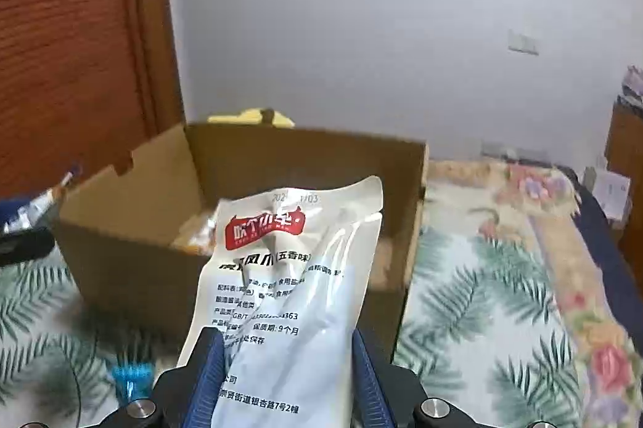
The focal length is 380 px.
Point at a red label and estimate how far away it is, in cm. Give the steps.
Location: (242, 230)
Edges: (225, 235), (305, 216)
Apparent size = sqrt((305 - 225)^2 + (235 - 216)^2) = 82 px
Actual size: about 3.5 cm
Distance = focal length * actual size / apparent size = 380 * 3.5 / 82 = 16.2 cm
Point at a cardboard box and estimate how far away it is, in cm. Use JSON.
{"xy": [116, 208], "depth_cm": 38.1}
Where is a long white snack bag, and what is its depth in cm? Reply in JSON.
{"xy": [283, 280], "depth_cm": 13.3}
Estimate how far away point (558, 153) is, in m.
1.697
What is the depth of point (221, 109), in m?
2.267
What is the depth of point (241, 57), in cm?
202.1
